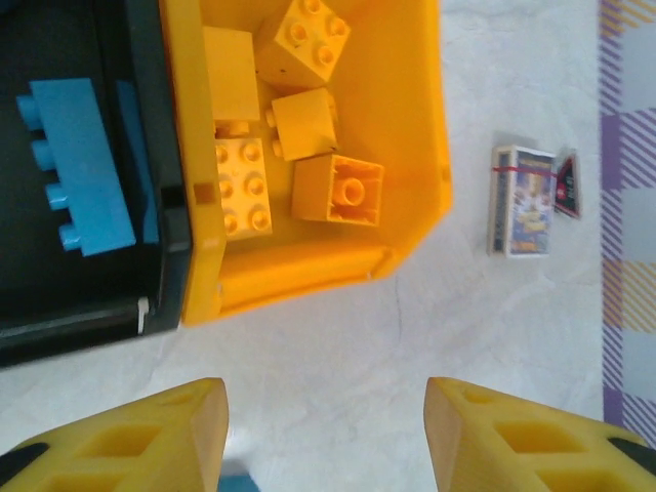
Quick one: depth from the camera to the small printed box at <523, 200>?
Looks like 31.9 cm.
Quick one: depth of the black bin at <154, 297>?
Looks like 14.8 cm.
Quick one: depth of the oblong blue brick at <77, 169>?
Looks like 14.7 cm.
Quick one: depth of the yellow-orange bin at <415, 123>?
Looks like 18.9 cm.
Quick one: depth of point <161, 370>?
Looks like 20.1 cm.
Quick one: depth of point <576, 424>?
Looks like 6.6 cm.
